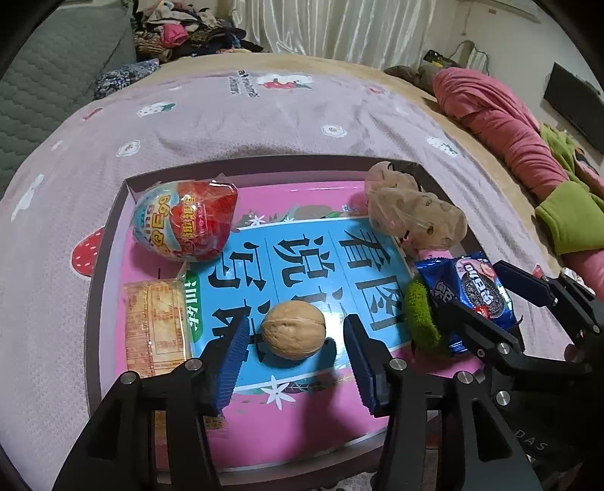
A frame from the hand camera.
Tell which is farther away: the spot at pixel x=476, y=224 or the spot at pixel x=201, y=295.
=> The spot at pixel x=476, y=224 is the farther one.
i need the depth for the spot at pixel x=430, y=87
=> 91.0 cm.
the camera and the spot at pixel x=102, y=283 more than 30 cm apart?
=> No.
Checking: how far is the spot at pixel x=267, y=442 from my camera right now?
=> Approximately 10.0 cm.
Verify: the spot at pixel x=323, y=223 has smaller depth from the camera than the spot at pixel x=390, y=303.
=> No.
